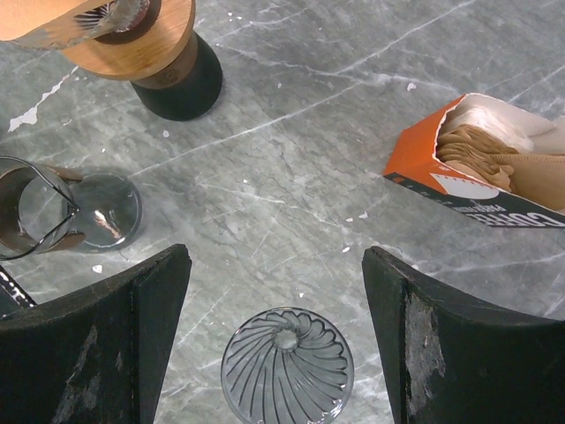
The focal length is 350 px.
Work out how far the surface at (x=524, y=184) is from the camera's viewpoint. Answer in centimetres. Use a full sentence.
From the lens, the surface at (x=524, y=184) is about 27.0 cm away.

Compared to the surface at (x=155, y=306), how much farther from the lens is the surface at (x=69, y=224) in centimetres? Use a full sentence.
From the camera, the surface at (x=69, y=224) is more distant than the surface at (x=155, y=306) by 14.3 cm.

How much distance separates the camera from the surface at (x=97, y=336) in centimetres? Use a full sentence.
Measured from the camera, the surface at (x=97, y=336) is 7.8 cm away.

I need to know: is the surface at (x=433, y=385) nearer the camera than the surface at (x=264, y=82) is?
yep

